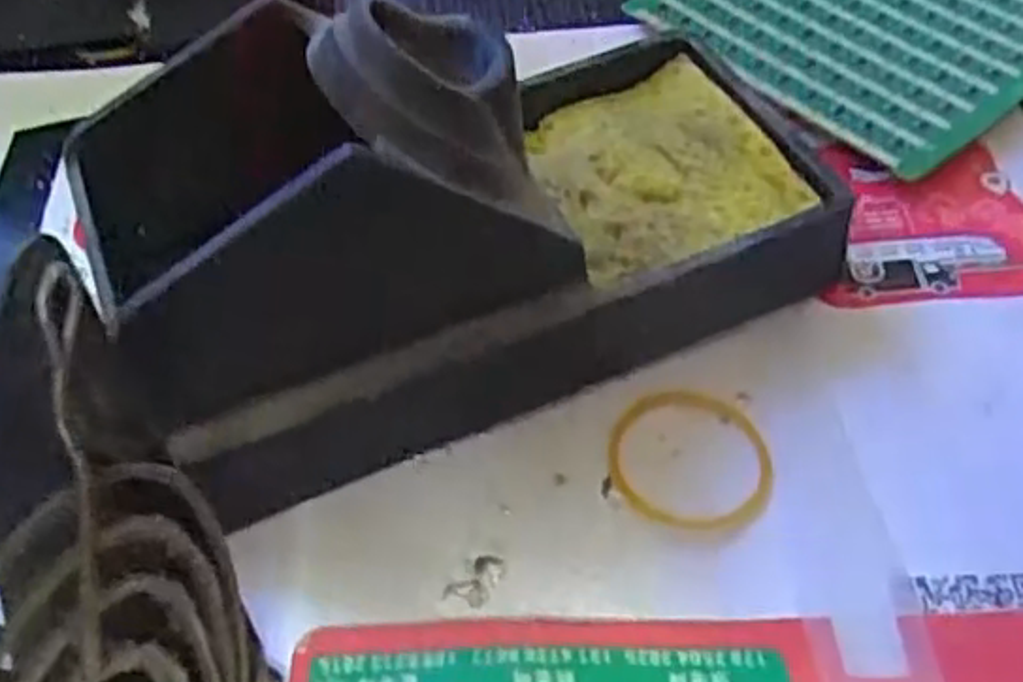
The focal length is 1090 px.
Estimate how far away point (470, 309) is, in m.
0.18
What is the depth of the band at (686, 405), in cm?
21.6
